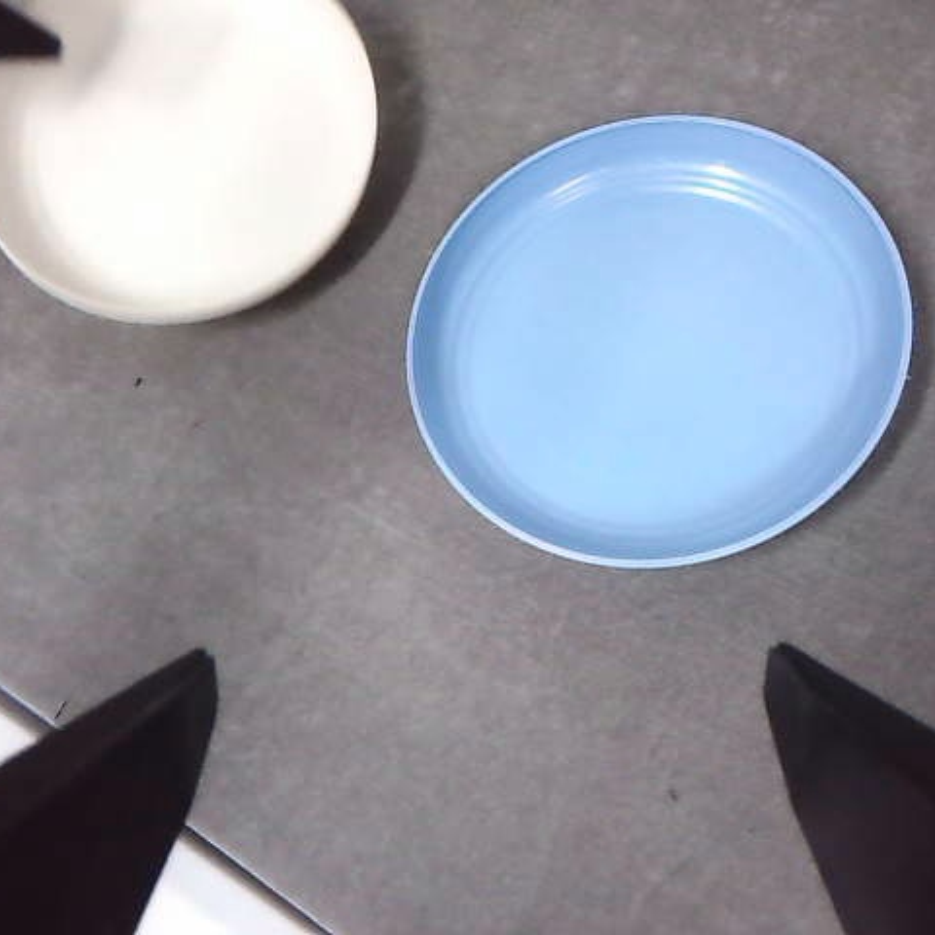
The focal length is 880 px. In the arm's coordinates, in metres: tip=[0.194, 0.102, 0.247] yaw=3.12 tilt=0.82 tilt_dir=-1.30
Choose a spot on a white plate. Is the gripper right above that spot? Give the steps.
White plate: at (174, 158)
Where the gripper would land: (666, 778)
Offset right in the picture ≈ -0.235 m
Offset up in the picture ≈ 0.310 m
Picture right, in the arm's axes = (cos(yaw), sin(yaw)) = (cos(3.12), sin(3.12)) = (-1.000, 0.022)
Picture up, in the arm's axes = (-sin(yaw), cos(yaw)) = (-0.022, -1.000)
Move = offset right · picture right + offset up · picture up = -0.235 · (-1.000, 0.022) + 0.310 · (-0.022, -1.000) = (0.228, -0.315) m
Target = tip + move = (0.194, 0.102) + (0.228, -0.315) = (0.422, -0.213) m
Length of the move = √(0.228² + (-0.315)²) = 0.389 m
Lined up (within 0.02 m)? 0.389 ≥ 0.02, so no
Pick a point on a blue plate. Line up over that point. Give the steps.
Blue plate: at (661, 332)
Where the gripper would land: (666, 778)
Offset right in the picture ≈ 0.011 m
Offset up in the picture ≈ 0.177 m
Picture right, in the arm's axes = (cos(yaw), sin(yaw)) = (cos(3.12), sin(3.12)) = (-1.000, 0.022)
Picture up, in the arm's axes = (-sin(yaw), cos(yaw)) = (-0.022, -1.000)
Move = offset right · picture right + offset up · picture up = 0.011 · (-1.000, 0.022) + 0.177 · (-0.022, -1.000) = (-0.015, -0.177) m
Target = tip + move = (0.194, 0.102) + (-0.015, -0.177) = (0.179, -0.075) m
Length of the move = √((-0.015)² + (-0.177)²) = 0.178 m
Lined up to begin with (within 0.02 m)? 0.178 ≥ 0.02, so no
